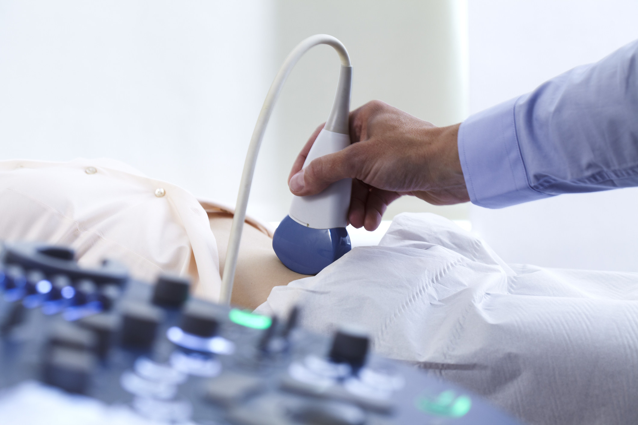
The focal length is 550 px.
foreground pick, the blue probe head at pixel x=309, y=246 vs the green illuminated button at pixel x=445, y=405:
the green illuminated button
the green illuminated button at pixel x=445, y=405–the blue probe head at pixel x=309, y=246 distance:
32.4 centimetres
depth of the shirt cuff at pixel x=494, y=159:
44.1 centimetres
